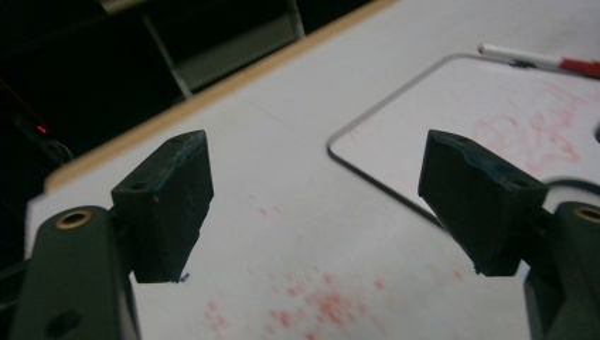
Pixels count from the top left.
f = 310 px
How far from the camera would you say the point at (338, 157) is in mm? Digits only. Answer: 247
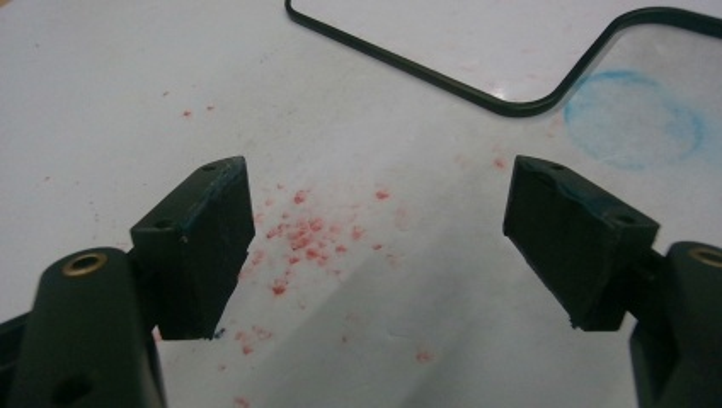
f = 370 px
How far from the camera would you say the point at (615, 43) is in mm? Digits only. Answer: 158
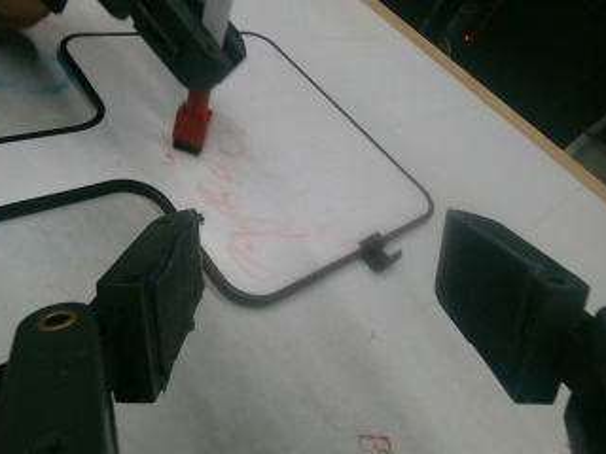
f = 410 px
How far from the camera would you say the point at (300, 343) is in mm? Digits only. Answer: 171
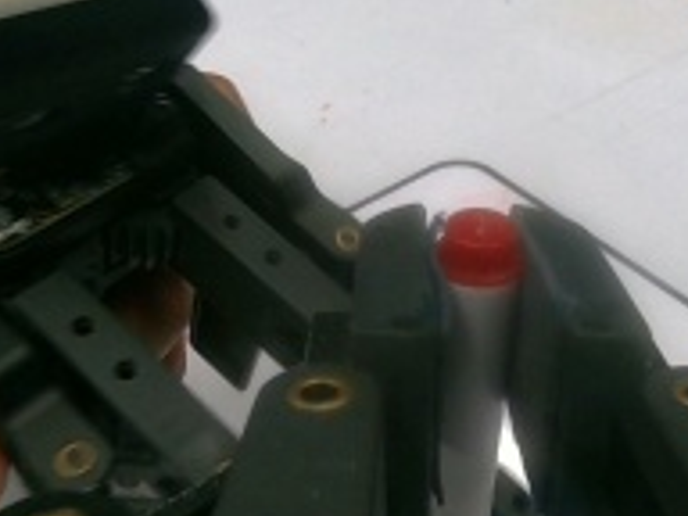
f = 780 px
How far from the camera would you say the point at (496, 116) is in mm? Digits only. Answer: 369
